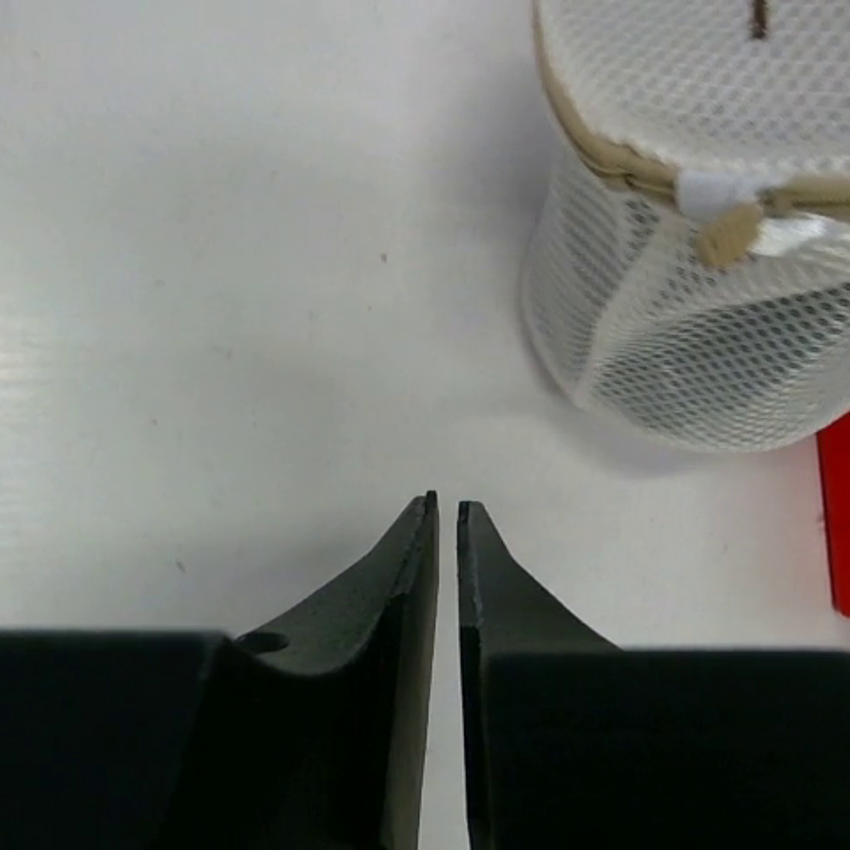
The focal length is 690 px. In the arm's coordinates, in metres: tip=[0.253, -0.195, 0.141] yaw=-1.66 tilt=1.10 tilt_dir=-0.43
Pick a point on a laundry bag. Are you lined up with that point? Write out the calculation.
Laundry bag: at (774, 167)
Where the gripper would land if it went straight down: (277, 507)
Error right in the image ≈ 0.057 m
Error up in the image ≈ 0.077 m
Image right, in the arm's axes = (cos(yaw), sin(yaw)) = (cos(-1.66), sin(-1.66)) = (-0.089, -0.996)
Image up, in the arm's axes = (-sin(yaw), cos(yaw)) = (0.996, -0.089)
Move = error right * image right + error up * image up = 0.057 * (-0.089, -0.996) + 0.077 * (0.996, -0.089) = (0.072, -0.064) m
Target = tip + move = (0.253, -0.195) + (0.072, -0.064) = (0.325, -0.259) m
Length of the move = sqrt(0.072^2 + (-0.064)^2) = 0.096 m
Lined up (within 0.02 m)? 0.096 >= 0.02, so no
